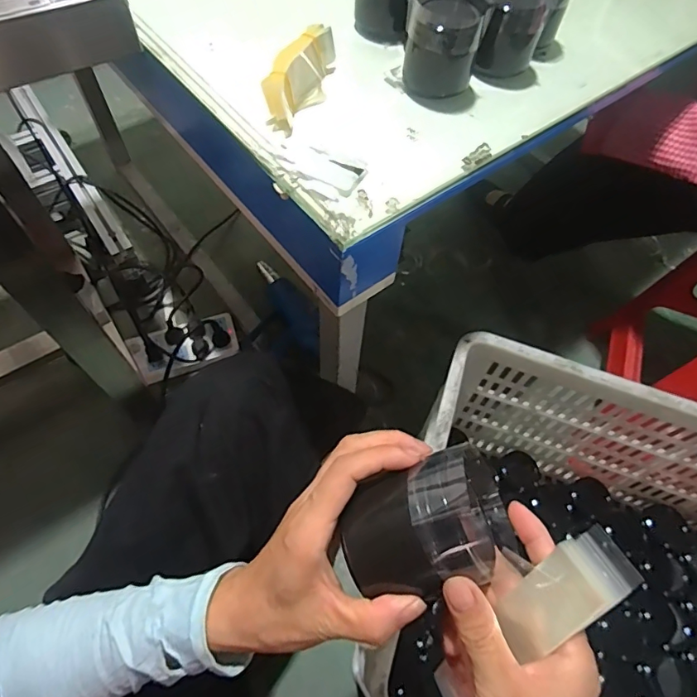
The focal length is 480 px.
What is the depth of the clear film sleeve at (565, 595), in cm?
23.9
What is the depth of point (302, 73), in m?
0.436
